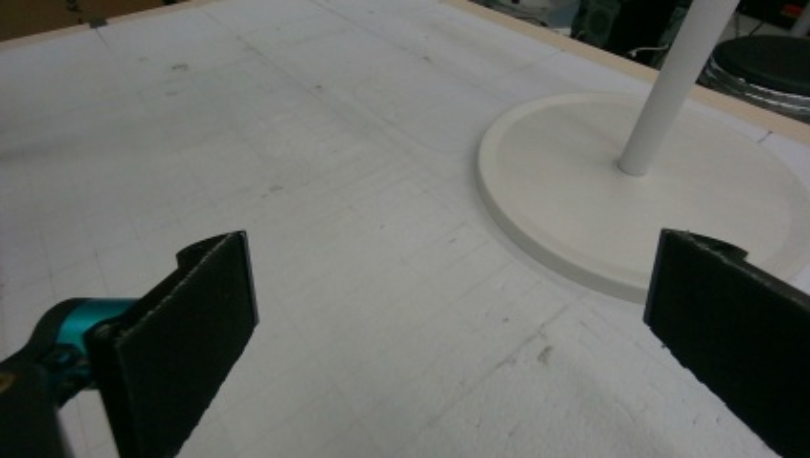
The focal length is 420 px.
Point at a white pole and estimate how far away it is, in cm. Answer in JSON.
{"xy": [667, 98], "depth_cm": 23.5}
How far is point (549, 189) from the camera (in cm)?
26.2
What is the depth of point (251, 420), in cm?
17.7
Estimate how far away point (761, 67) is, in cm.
86.1
